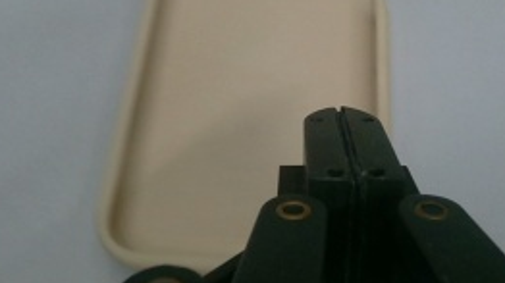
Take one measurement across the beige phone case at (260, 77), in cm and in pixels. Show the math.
Physical size: about 8.7 cm
Edge pixels: (135, 53), (386, 103)
Size in pixels = sqrt((386 - 135)^2 + (103 - 53)^2) = 256 px
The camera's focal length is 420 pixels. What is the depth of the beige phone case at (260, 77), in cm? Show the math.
Distance = focal length * physical size / size in pixels = 420 * 8.7 / 256 = 14.3 cm
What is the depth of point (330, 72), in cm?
14.7
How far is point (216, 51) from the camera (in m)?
0.145
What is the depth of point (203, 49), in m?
0.145
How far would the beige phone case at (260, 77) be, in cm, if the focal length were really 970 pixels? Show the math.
Distance = focal length * physical size / size in pixels = 970 * 8.7 / 256 = 33.0 cm
